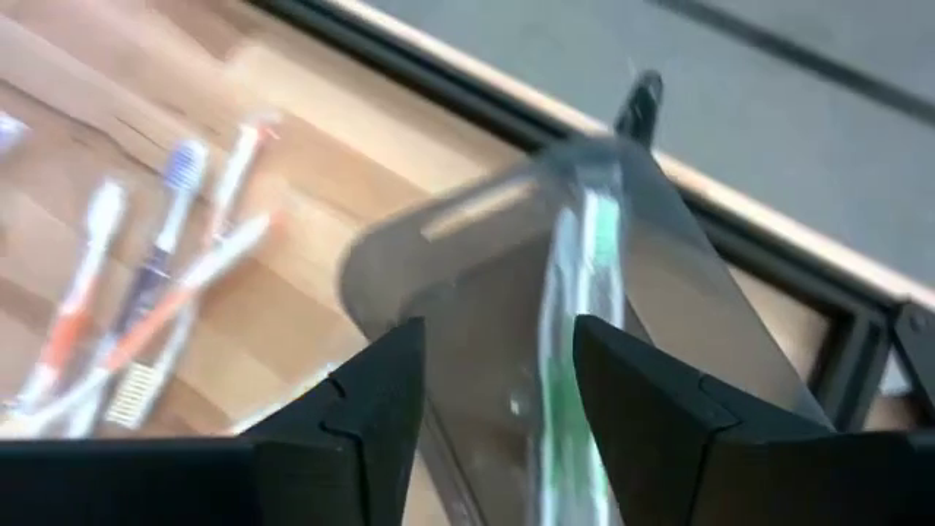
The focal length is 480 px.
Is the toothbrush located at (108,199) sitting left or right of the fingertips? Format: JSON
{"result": "left"}
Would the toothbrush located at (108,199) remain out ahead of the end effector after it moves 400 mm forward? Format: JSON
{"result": false}
